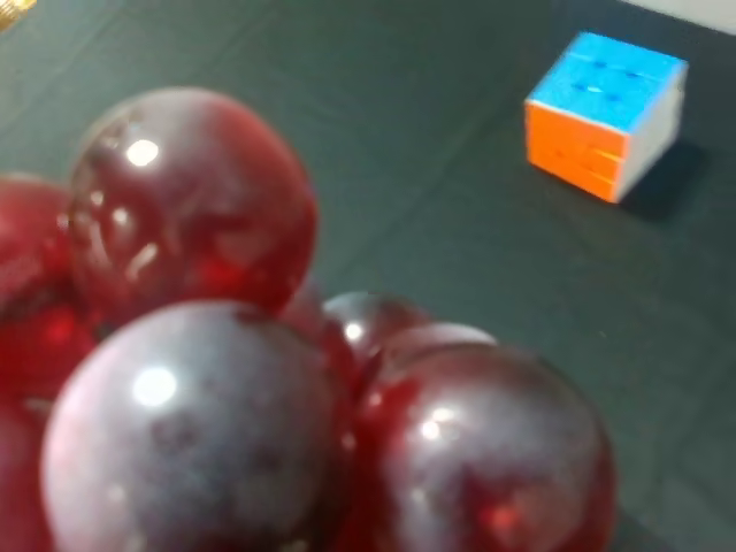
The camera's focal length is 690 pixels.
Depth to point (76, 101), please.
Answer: roughly 511 millimetres
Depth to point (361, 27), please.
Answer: roughly 461 millimetres
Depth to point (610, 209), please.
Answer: roughly 353 millimetres
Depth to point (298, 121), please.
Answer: roughly 439 millimetres
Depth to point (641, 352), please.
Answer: roughly 319 millimetres
